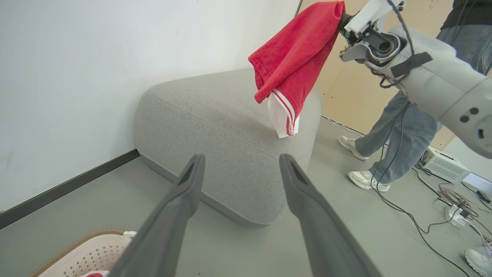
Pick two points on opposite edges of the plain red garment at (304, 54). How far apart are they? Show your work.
Physical span ≈ 12.5 cm
Edges: (272, 38), (323, 63)
Span in pixels = √((323 - 272)² + (63 - 38)²) = 57 px
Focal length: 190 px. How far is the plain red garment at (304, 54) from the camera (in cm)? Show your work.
Distance = focal length × physical span / span in pixels = 190 × 12.5 / 57 = 41.7 cm
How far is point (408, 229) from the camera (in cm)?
82.9
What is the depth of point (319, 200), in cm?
8.4
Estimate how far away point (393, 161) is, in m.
0.885
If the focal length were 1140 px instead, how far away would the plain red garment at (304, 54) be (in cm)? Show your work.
Distance = focal length × physical span / span in pixels = 1140 × 12.5 / 57 = 250.0 cm
